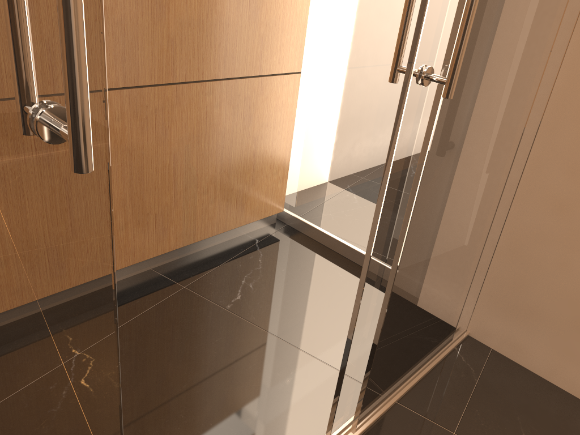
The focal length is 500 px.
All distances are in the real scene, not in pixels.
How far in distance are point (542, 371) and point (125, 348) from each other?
1750 millimetres

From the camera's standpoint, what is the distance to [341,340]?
2.22 metres

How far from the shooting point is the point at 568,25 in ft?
5.51

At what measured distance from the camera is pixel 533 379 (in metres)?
2.14

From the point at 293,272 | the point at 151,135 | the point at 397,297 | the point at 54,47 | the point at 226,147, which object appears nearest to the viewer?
the point at 54,47

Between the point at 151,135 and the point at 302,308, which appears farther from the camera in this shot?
the point at 302,308

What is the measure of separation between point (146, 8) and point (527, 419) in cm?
214

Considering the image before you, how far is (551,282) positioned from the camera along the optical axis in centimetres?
202

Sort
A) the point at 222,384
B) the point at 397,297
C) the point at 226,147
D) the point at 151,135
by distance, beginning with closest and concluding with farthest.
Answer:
1. the point at 397,297
2. the point at 222,384
3. the point at 151,135
4. the point at 226,147

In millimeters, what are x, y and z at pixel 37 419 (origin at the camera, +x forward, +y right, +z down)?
(754, -379, 304)

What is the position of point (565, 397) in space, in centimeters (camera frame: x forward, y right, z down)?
(207, 113, 74)

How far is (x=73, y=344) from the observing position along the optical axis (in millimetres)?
746

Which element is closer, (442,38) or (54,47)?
(54,47)

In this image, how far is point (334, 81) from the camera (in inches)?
102

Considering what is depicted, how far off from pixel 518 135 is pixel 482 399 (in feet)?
3.41

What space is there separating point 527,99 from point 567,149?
12.8 inches

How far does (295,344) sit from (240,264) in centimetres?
65

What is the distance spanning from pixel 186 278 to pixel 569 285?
169cm

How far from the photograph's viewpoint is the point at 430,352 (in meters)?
2.04

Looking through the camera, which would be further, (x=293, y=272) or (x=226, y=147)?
(x=293, y=272)

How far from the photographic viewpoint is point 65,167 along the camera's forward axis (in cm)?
63

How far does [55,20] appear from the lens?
55cm

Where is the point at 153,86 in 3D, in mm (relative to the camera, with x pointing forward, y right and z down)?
(2063, -562, -539)
